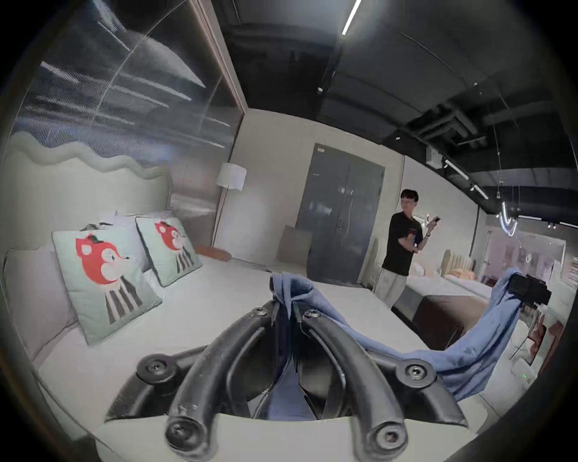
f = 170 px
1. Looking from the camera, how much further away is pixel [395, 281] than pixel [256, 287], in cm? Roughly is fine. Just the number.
47
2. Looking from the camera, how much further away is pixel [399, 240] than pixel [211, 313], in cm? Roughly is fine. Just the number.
83
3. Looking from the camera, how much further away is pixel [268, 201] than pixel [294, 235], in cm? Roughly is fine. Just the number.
75
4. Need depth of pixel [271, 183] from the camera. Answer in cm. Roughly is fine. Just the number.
280
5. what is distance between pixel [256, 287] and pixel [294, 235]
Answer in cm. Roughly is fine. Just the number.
111
